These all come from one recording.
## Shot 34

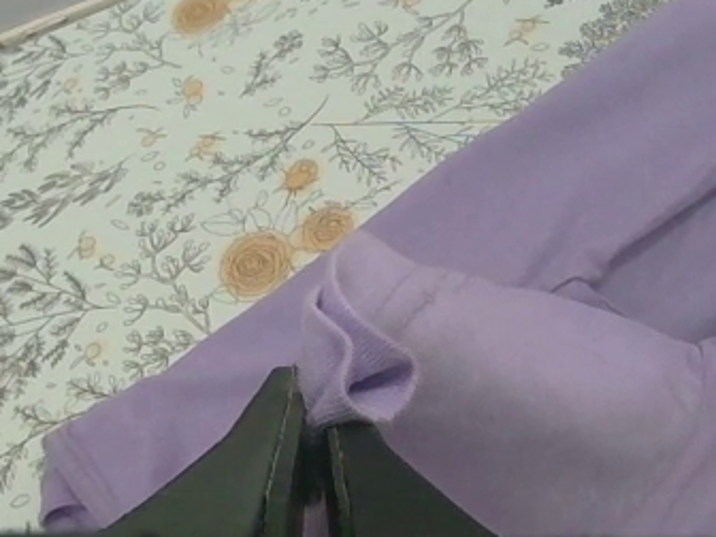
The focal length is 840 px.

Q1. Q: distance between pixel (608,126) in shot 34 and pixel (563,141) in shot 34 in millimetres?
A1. 21 mm

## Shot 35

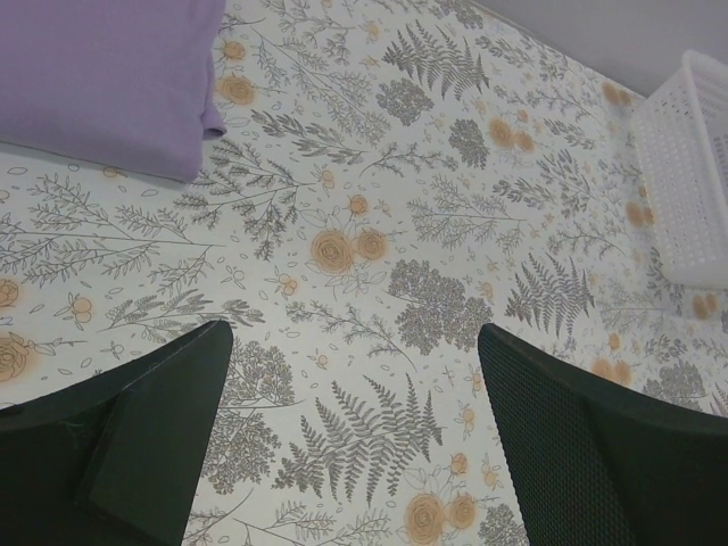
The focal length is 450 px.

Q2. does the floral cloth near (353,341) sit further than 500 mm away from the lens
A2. nope

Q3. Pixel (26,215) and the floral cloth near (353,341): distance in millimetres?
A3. 249 mm

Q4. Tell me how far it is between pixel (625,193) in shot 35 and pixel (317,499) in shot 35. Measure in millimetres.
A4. 594 mm

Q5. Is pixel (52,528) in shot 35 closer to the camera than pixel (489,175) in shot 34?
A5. yep

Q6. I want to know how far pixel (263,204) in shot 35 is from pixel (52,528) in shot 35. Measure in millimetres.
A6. 317 mm

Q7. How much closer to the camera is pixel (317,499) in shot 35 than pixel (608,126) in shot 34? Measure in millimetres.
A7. 64 mm

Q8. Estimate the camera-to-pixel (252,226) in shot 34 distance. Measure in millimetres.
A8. 440 mm

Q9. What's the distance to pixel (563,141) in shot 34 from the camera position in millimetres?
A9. 400 mm

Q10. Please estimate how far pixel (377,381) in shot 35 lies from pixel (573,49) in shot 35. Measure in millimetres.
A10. 613 mm

